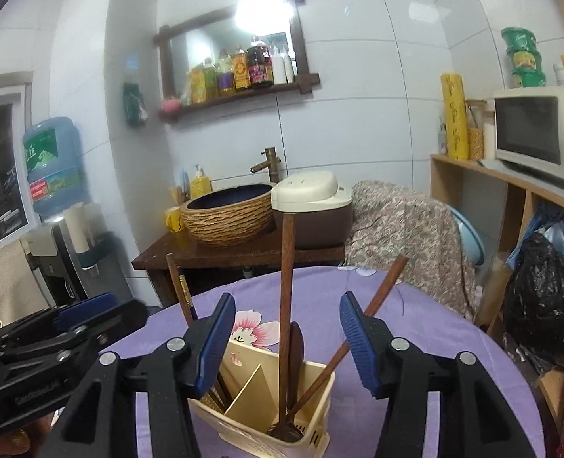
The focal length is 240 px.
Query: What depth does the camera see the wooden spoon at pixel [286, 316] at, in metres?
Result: Around 0.146 metres.
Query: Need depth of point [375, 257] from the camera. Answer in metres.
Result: Looks like 0.658 metres.
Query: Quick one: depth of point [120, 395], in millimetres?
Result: The camera is 51 millimetres from point [120, 395].
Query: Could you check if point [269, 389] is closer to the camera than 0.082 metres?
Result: no
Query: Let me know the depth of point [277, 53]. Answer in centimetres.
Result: Depth: 83.1 centimetres.
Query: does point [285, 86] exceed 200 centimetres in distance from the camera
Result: no
